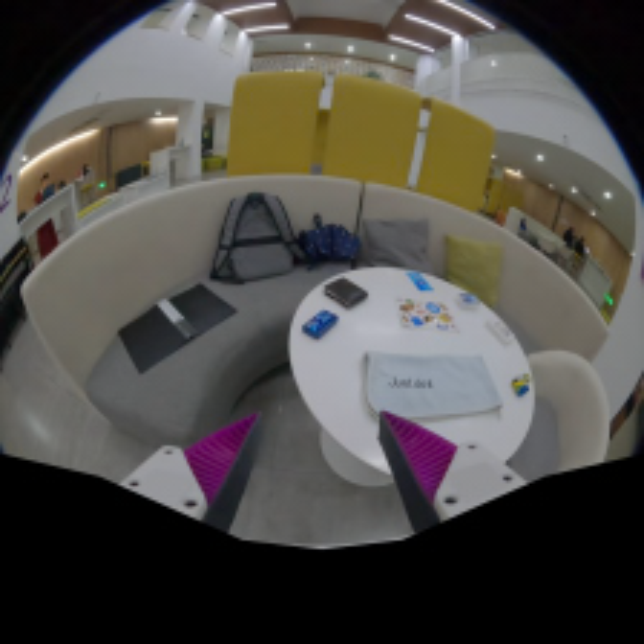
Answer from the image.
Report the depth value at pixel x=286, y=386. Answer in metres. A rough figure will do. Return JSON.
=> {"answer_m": 1.30}
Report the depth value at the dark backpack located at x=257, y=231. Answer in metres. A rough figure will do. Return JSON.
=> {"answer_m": 1.22}
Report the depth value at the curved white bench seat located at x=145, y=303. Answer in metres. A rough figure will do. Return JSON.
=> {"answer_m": 0.96}
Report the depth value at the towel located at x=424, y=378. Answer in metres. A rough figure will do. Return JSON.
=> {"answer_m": 0.57}
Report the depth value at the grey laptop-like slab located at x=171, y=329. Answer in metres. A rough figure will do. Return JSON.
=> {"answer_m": 0.89}
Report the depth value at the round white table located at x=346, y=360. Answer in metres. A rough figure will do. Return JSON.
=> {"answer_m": 0.61}
